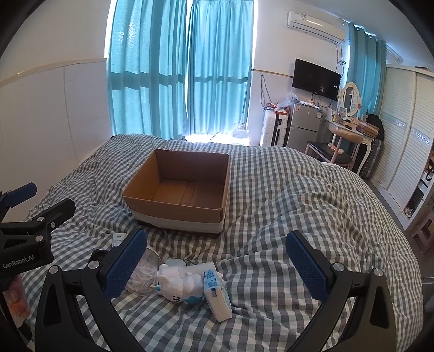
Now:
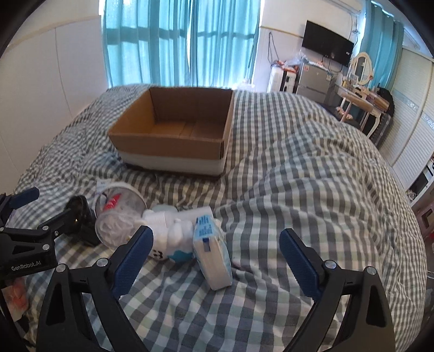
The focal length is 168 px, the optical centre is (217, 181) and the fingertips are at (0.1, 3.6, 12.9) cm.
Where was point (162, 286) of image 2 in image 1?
[181, 320]
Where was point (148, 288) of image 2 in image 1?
[170, 322]
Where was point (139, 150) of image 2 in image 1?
[151, 212]
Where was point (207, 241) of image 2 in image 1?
[214, 290]
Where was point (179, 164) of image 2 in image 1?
[185, 225]
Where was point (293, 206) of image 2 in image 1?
[278, 260]
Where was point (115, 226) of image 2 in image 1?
[137, 276]
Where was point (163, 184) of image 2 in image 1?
[171, 240]
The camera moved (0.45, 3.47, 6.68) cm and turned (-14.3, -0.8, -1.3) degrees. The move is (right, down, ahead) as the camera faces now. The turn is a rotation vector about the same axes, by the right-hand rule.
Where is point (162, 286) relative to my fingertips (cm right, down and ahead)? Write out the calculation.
Match in image 1: (181, 320)
Lens distortion: too large to triangulate
Depth ~ 13.2 cm
Right of the camera ~ -5.3 cm
Down from the camera ~ 10.1 cm
Offset = (right, down, depth) - fingertips = (-5.3, 10.1, 13.2) - (0.1, 3.6, 12.9) = (-5.4, 6.5, 0.3) cm
Between the fingers? no
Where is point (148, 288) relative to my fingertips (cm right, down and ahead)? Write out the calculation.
Match in image 1: (170, 322)
Lens distortion: large, but it mostly cancels out here
Without the rotation = (170, 322) rotated by (14.3, 0.8, 1.3) degrees = (177, 261)
Parallax in x = 177 - 148 = 29 px
Pixels from centre = 177 - 217 = -40 px
Depth = (focal length * move right - pixels from centre * move ahead) / parallax = (168 * 0.45 - (-40) * 6.68) / 29 = (75.6 - (-267.2)) / 29 = 342.8 / 29 = 11.8 cm
Right of the camera ~ -6.1 cm
Down from the camera ~ 9.6 cm
Offset = (right, down, depth) - fingertips = (-6.1, 9.6, 11.8) - (0.1, 3.6, 12.9) = (-6.2, 6.0, -1.1) cm
Between the fingers? no
